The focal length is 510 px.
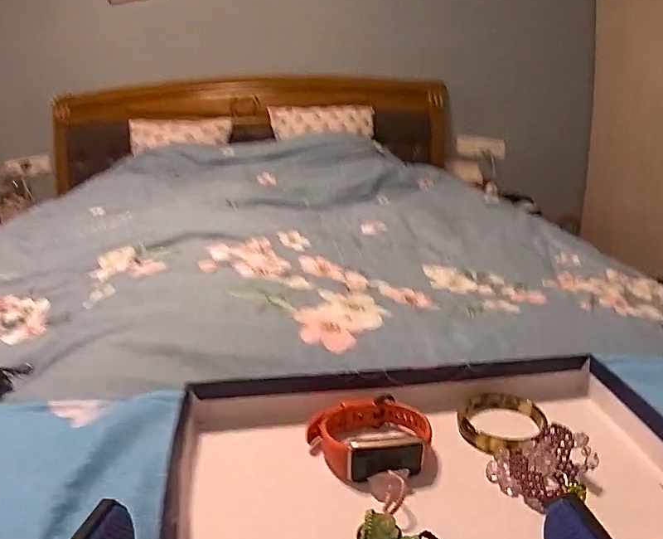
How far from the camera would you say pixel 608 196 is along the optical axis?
7.626ft

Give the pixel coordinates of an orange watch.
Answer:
(374, 440)

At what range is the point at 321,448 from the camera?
291 millimetres

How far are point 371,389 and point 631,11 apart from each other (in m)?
2.578

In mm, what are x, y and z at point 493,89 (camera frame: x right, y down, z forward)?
(783, -915, 2335)

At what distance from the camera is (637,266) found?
2.109 m

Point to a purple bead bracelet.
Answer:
[539, 465]

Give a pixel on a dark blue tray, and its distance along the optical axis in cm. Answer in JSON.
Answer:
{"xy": [176, 486], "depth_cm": 22.7}

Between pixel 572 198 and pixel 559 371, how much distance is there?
2532 millimetres

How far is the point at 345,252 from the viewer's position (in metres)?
0.975

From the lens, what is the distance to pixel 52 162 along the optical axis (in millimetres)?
2155

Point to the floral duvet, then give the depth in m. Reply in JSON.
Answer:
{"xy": [332, 254], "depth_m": 0.944}

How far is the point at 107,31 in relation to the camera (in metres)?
2.041

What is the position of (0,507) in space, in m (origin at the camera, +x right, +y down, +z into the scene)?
(-0.188, 0.124, 0.218)

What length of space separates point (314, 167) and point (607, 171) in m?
1.544

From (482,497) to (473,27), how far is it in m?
2.454

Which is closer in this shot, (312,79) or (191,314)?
(191,314)

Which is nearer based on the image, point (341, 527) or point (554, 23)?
point (341, 527)

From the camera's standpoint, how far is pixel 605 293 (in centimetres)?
84.0

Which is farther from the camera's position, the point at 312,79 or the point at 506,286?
the point at 312,79

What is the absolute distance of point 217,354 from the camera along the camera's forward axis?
0.520 metres

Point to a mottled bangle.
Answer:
(502, 420)
